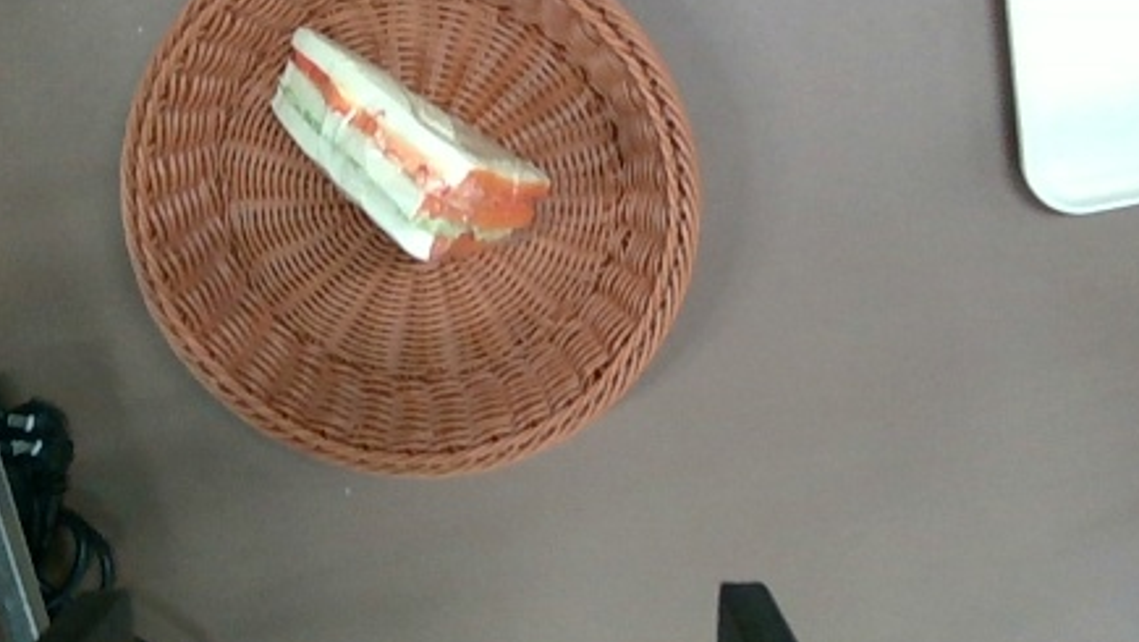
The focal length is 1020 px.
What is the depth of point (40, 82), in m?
0.556
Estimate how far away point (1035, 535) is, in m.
0.614
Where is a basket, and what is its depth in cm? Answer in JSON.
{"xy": [229, 313], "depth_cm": 54.8}
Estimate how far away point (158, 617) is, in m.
0.624
